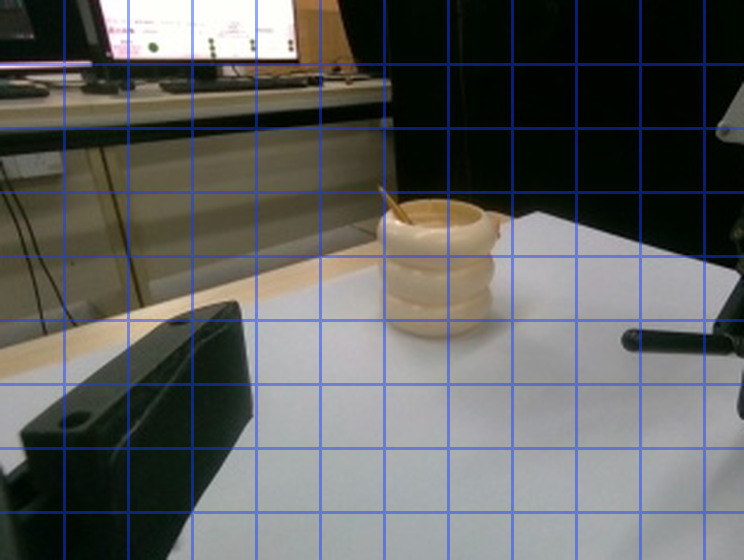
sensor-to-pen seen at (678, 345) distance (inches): 10.4
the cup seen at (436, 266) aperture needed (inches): 3.8
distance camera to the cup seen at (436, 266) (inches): 16.4
